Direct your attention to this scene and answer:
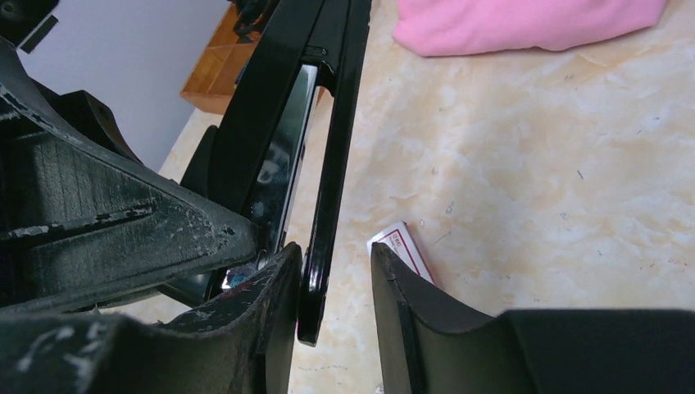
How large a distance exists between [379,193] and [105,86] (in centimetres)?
48.3

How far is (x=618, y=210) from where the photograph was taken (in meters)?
0.220

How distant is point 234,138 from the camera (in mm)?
133

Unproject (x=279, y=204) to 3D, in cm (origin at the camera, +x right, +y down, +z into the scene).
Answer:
(-2.5, 0.2, 13.2)

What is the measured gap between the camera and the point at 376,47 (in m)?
0.407

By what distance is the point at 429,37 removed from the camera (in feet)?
1.122

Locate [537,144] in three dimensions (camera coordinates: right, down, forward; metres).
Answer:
(0.142, -0.041, 0.264)

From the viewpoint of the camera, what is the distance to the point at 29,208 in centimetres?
11.0

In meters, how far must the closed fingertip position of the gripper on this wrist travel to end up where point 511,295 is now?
0.148

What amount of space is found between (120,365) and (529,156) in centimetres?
28.2

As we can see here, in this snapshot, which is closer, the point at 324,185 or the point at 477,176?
the point at 324,185

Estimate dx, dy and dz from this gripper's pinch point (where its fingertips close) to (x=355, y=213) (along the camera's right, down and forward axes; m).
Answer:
(0.011, -0.007, 0.183)

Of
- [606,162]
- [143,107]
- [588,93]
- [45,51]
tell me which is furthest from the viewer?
[143,107]

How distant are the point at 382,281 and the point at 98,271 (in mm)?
88

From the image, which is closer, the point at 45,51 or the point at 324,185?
the point at 324,185

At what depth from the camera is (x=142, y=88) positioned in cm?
57.4

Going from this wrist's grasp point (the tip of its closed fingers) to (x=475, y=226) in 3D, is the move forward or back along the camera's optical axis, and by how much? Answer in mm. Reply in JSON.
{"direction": "forward", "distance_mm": 116}

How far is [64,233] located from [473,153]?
10.51 inches

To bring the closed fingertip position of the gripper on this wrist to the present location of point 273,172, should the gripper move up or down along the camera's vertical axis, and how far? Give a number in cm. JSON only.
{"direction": "up", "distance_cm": 3.0}

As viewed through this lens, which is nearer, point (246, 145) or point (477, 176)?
point (246, 145)

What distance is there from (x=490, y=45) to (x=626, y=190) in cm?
15.9

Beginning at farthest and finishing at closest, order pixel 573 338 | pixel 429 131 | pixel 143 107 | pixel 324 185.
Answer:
pixel 143 107 → pixel 429 131 → pixel 324 185 → pixel 573 338

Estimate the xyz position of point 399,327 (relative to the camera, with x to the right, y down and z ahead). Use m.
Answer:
(0.012, 0.029, 0.081)

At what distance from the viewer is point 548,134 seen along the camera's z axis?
26.2cm

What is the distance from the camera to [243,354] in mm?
62

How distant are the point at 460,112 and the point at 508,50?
68 mm

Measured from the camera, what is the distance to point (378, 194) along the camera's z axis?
1.069 feet
